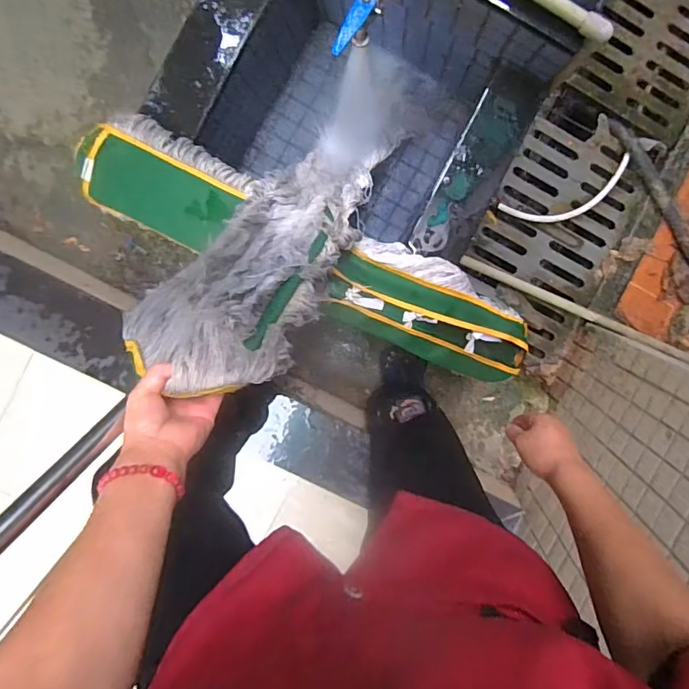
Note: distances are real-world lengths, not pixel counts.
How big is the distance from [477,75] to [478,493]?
0.809 metres

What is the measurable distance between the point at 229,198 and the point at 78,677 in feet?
2.173

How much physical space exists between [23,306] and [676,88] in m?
1.599

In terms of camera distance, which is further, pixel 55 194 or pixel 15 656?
pixel 55 194

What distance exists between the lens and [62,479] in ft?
1.684

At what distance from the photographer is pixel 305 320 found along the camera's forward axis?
25.78 inches

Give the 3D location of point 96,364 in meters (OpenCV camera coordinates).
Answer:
(-0.506, 0.024, 1.131)

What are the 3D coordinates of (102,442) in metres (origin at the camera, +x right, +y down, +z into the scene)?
(-0.230, 0.087, 0.541)

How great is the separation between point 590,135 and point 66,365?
4.449 feet

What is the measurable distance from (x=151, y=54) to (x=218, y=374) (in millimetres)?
961

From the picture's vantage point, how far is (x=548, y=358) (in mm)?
1269

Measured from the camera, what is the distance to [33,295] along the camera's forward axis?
1.106 meters

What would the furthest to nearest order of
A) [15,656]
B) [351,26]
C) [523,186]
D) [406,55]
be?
1. [523,186]
2. [406,55]
3. [351,26]
4. [15,656]

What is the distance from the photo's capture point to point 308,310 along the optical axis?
2.134 ft

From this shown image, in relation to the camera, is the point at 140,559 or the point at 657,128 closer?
the point at 140,559

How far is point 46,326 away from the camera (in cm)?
111.5

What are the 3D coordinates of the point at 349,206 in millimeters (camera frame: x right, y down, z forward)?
(14, -239, 798)

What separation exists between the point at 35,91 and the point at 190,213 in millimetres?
618

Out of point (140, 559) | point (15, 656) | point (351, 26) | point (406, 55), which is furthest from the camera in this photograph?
point (406, 55)

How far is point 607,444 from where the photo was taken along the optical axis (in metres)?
0.948

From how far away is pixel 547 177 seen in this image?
116.2 centimetres

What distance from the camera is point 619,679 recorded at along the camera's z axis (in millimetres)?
230
